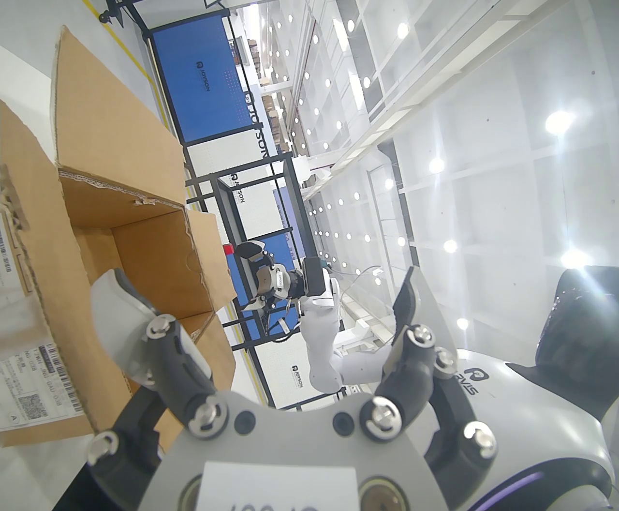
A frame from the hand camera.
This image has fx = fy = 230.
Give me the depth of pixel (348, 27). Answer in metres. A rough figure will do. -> 4.0 m.
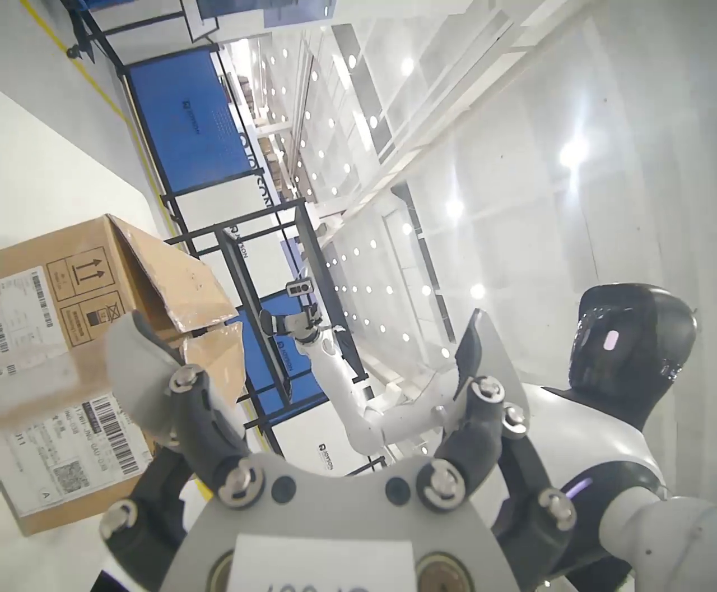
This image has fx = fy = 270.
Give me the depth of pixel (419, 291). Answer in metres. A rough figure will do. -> 5.7 m.
